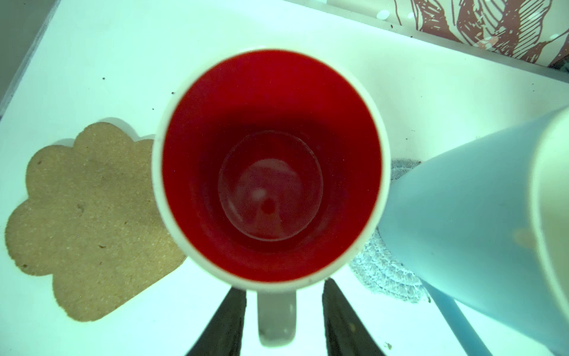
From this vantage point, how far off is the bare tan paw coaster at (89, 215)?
Measured from the camera, the bare tan paw coaster at (89, 215) is 141 mm away.
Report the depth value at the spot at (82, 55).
Measured from the camera, the spot at (82, 55) is 167 mm away.
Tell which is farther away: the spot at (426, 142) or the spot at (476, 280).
Ranking the spot at (426, 142) and the spot at (476, 280) by depth, the farther comes out as the spot at (426, 142).
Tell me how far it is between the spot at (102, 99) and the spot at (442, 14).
Measured point to point, the spot at (102, 99) and the spot at (442, 14) are 334 mm apart.
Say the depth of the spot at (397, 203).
The camera sees the spot at (397, 203) at a depth of 122 mm.
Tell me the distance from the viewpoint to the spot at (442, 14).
Measured from the camera, the spot at (442, 14) is 211 mm away.
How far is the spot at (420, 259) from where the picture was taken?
From the lens, the spot at (420, 259) is about 103 mm away.
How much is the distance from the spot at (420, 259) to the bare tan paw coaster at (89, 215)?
A string stretched from the spot at (420, 259) to the bare tan paw coaster at (89, 215) would measure 212 mm.
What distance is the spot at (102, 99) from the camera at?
The distance from the camera to the spot at (102, 99) comes out to 162 mm.
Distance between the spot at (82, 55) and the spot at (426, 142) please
The vector from the spot at (82, 55) to the spot at (426, 142) has a length of 304 mm.
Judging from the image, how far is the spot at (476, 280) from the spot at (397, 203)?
The vector from the spot at (476, 280) to the spot at (397, 203) has a length of 52 mm.
